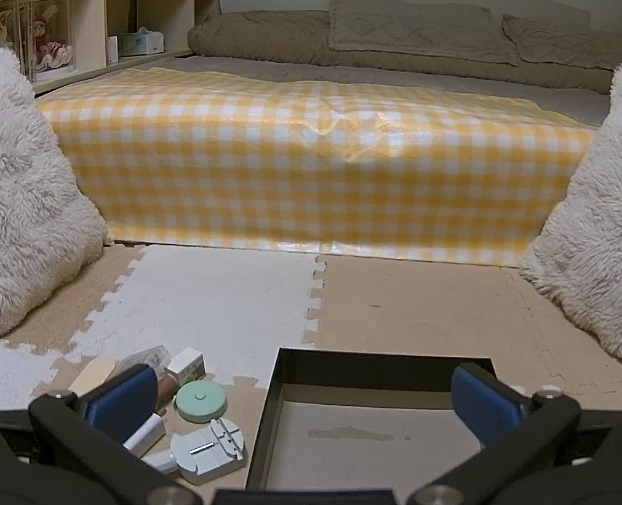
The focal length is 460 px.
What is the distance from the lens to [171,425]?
0.407m

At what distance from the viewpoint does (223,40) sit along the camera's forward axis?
5.238ft

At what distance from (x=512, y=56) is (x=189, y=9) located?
128.2 centimetres

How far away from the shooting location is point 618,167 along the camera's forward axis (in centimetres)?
49.5

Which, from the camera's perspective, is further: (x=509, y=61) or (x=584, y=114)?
(x=509, y=61)

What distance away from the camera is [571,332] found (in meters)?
0.539

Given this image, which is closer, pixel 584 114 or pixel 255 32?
pixel 584 114

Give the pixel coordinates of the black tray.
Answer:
(274,418)

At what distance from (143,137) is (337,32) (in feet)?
4.018

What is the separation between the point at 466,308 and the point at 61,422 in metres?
0.585

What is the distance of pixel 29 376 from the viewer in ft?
1.459

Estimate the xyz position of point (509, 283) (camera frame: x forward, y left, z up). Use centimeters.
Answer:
(65.2, -30.4, -4.7)

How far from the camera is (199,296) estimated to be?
0.613 m

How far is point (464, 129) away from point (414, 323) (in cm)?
28.0

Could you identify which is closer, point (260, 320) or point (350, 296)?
point (260, 320)

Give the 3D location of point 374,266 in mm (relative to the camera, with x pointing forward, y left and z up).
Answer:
(695, -98, -21)

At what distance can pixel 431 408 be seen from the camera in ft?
1.395

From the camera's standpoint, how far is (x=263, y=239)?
28.95 inches
